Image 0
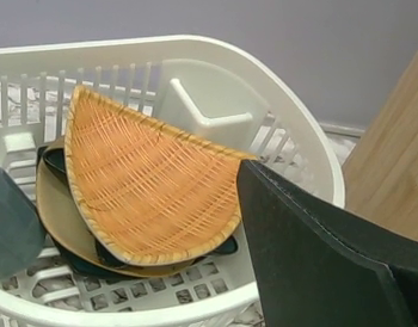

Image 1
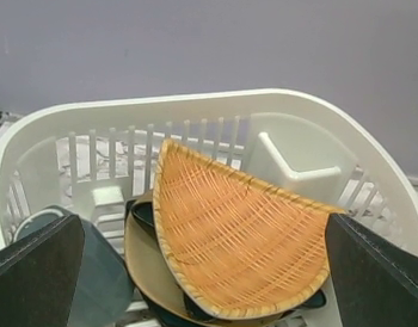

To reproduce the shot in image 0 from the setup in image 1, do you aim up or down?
down
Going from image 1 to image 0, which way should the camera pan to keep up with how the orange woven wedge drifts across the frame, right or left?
left
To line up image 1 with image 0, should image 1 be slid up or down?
up
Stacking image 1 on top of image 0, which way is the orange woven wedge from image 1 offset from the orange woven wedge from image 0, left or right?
right
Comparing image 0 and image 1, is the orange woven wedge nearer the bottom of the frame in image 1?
yes
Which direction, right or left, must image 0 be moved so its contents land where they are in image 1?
right
